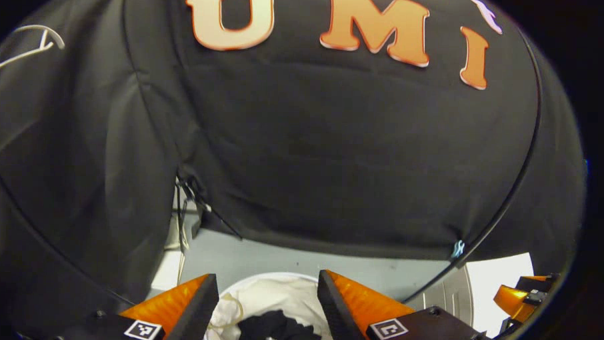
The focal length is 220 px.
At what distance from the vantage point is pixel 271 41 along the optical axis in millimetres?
518

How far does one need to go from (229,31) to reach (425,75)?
608mm

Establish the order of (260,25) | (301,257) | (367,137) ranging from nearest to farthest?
1. (260,25)
2. (367,137)
3. (301,257)

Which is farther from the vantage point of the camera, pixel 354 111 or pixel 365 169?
pixel 365 169

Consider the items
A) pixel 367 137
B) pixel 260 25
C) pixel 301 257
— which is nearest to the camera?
pixel 260 25

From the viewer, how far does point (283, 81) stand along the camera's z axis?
23.64 inches

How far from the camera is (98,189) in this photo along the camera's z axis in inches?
19.38

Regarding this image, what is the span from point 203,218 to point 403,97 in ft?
3.533

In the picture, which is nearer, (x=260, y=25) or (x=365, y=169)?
(x=260, y=25)

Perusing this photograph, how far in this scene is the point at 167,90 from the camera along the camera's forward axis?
2.157ft

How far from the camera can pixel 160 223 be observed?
0.785 m

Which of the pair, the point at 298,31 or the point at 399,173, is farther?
the point at 399,173

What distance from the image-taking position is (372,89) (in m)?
0.572

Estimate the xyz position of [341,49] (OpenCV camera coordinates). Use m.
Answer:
(0.126, -0.384, 0.504)

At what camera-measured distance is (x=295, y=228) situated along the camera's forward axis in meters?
0.984

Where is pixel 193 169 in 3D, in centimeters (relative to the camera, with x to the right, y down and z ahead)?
(-47.6, -0.7, 85.0)

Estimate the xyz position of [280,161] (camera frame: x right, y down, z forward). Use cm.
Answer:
(-7.8, -3.8, 77.5)

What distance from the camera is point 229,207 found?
0.967 metres

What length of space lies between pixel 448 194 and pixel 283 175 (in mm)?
705

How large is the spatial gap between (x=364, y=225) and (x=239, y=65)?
2.855 ft

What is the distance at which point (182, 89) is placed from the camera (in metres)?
0.679

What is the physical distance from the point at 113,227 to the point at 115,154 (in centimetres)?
33.0

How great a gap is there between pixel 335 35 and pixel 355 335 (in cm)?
65.9
